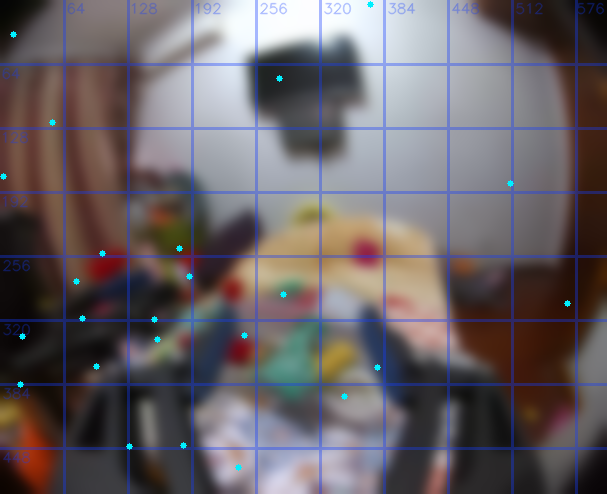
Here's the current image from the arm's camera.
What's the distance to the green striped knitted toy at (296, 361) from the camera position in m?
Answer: ~0.255 m
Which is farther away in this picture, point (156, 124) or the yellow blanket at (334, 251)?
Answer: point (156, 124)
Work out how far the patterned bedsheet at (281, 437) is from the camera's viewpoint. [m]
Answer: ~0.236 m
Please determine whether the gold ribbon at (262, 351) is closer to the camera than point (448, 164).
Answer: yes
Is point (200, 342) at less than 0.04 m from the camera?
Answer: no
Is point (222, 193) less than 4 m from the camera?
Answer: yes
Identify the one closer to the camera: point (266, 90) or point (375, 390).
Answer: point (375, 390)
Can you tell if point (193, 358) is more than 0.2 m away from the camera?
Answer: no
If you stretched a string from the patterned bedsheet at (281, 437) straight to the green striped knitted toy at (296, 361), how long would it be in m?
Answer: ~0.117 m
